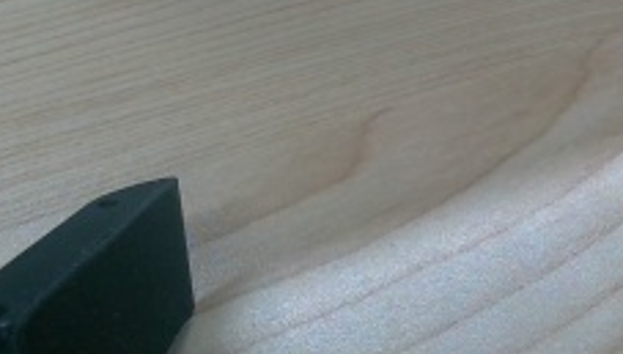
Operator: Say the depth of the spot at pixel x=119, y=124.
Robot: 0.120 m
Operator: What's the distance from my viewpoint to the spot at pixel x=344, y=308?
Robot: 0.091 m
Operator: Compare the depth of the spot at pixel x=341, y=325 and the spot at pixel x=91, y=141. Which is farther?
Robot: the spot at pixel x=91, y=141
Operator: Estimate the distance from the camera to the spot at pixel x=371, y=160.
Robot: 0.107 m
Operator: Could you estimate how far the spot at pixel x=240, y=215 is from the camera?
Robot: 0.104 m
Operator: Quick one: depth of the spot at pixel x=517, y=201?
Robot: 0.097 m
